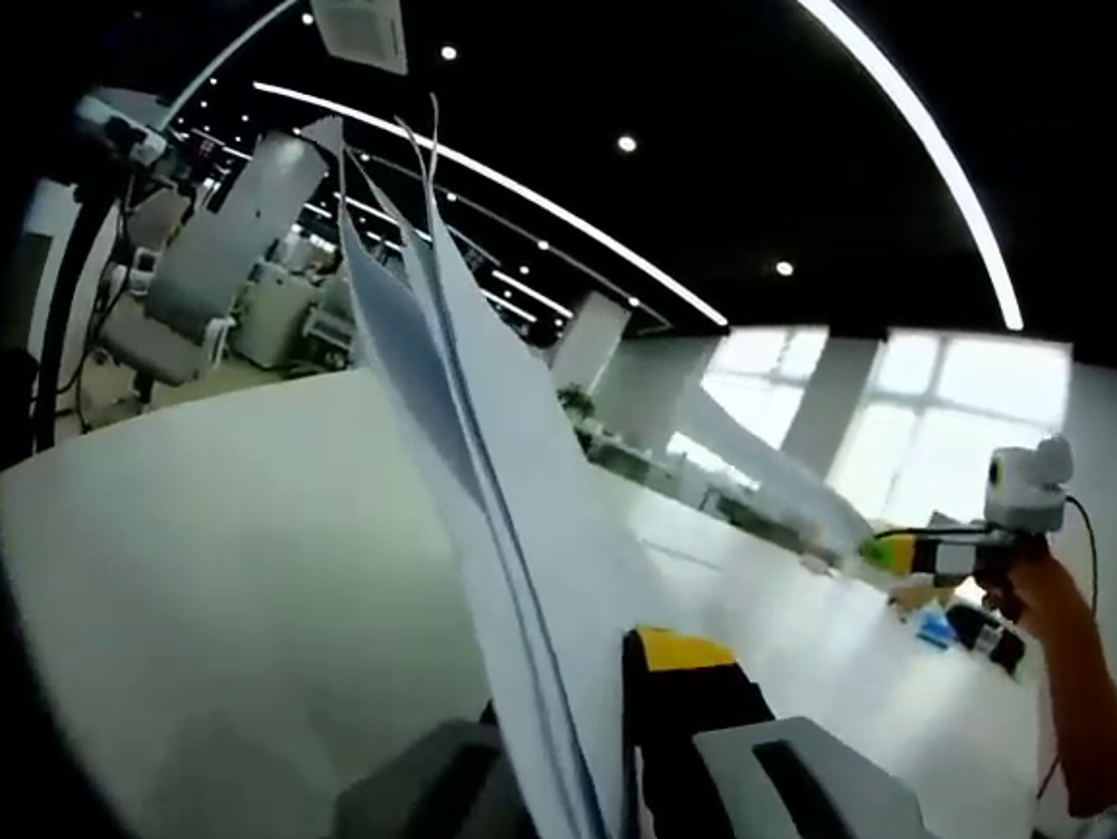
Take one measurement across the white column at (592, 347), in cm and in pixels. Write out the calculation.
Physical span: about 77.8 cm
Opposite edges: (566, 333), (610, 357)
Span in the image = sqrt((610 - 566)^2 + (357 - 333)^2) = 50 px
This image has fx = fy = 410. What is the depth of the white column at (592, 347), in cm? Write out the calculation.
Distance = focal length * physical span / span in the image = 410 * 77.8 / 50 = 638.0 cm
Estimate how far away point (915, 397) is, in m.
2.474
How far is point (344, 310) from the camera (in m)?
2.697
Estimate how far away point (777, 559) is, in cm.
106.2
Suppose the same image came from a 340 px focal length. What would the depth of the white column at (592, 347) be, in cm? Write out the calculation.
Distance = focal length * physical span / span in the image = 340 * 77.8 / 50 = 529.0 cm
